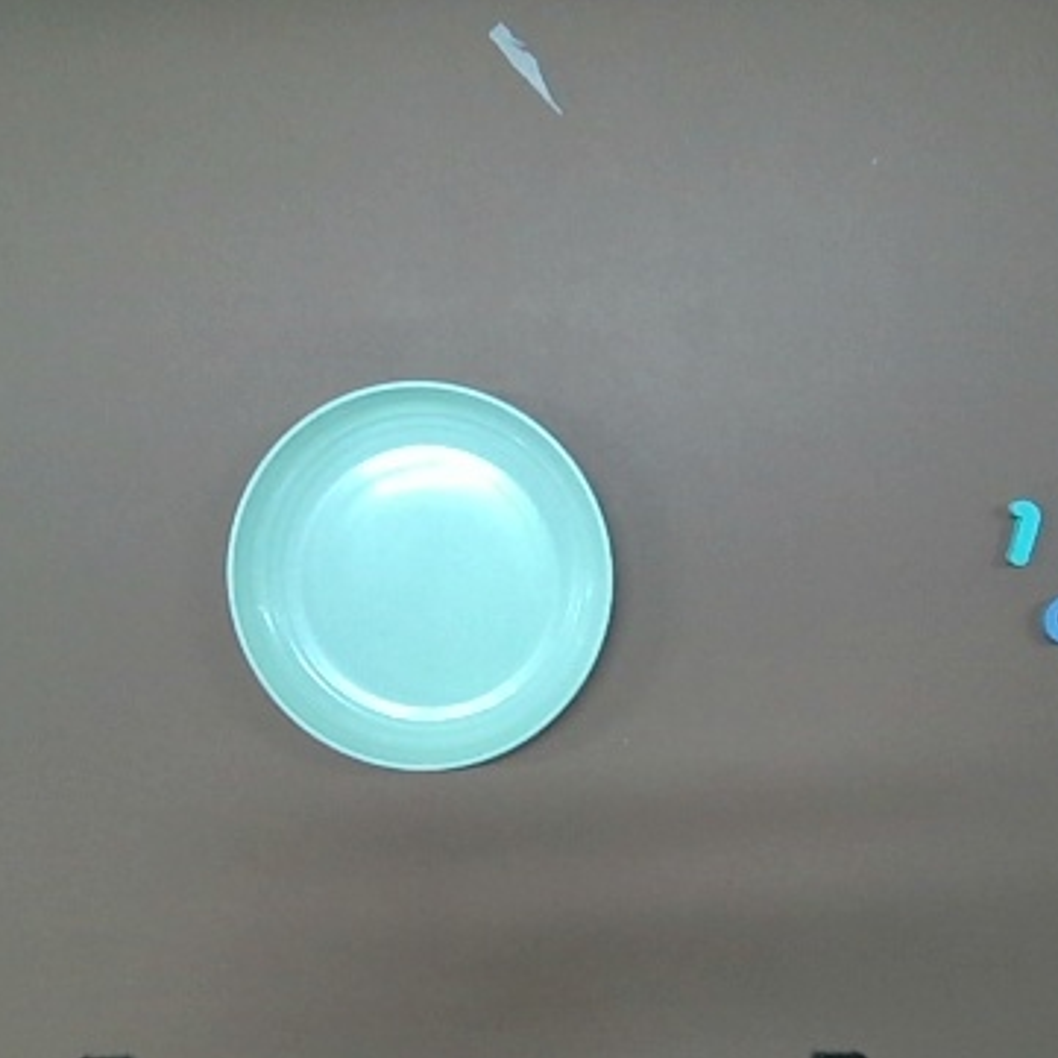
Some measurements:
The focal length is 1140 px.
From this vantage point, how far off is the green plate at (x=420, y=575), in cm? Approximately 59.6 cm.
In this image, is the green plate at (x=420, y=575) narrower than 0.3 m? yes
